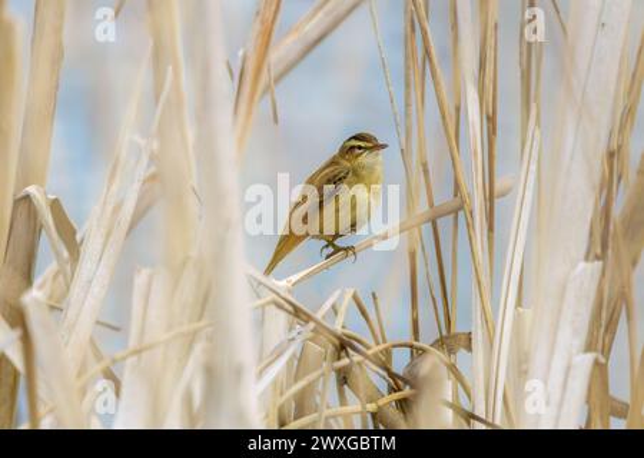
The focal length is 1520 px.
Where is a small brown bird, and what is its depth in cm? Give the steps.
Position in the image: (332, 196)
Opposite edges: (269, 274), (377, 139)
Apparent size = √((377 − 269)² + (274 − 139)²) = 173 px
Real size ≈ 12.8 cm
Distance = focal length × real size / apparent size = 1520 × 12.8 / 173 = 112.5 cm
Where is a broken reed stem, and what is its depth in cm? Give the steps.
Position in the image: (397, 232)
Opposite edges: (282, 281), (511, 181)
Apparent size = √((511 − 282)² + (281 − 181)²) = 250 px
Real size ≈ 14.5 cm
Distance = focal length × real size / apparent size = 1520 × 14.5 / 250 = 88.2 cm
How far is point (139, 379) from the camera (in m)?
0.74
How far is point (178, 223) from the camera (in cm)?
72.3
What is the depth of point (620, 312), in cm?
83.9
